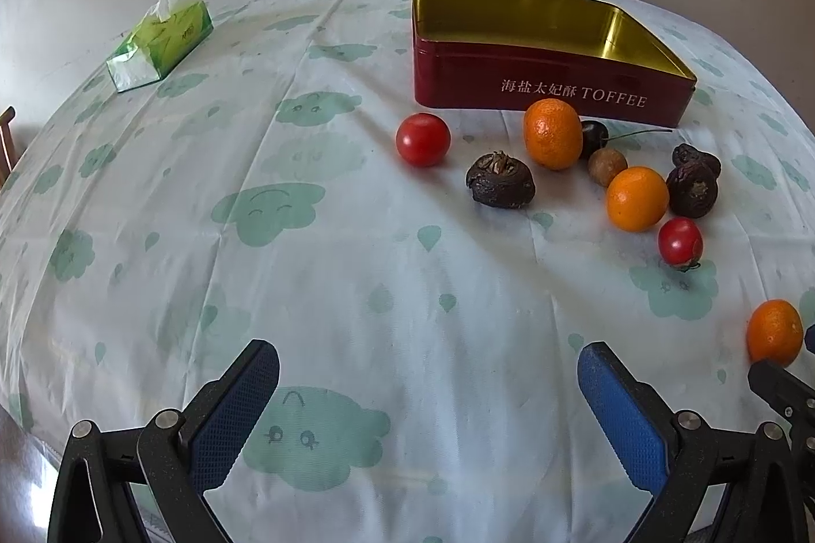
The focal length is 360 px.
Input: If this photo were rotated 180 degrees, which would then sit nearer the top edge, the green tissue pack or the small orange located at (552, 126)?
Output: the small orange
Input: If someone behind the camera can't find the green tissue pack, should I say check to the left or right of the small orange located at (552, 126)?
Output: left
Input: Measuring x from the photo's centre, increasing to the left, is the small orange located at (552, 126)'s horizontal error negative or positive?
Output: negative
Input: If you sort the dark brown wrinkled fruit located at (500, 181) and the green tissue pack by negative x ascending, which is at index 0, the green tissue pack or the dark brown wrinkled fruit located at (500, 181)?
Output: the dark brown wrinkled fruit
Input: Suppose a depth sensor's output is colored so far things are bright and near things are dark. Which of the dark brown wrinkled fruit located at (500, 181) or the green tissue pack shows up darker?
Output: the dark brown wrinkled fruit
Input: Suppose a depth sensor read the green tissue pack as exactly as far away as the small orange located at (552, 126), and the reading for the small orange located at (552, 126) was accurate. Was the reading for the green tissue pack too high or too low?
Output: too low
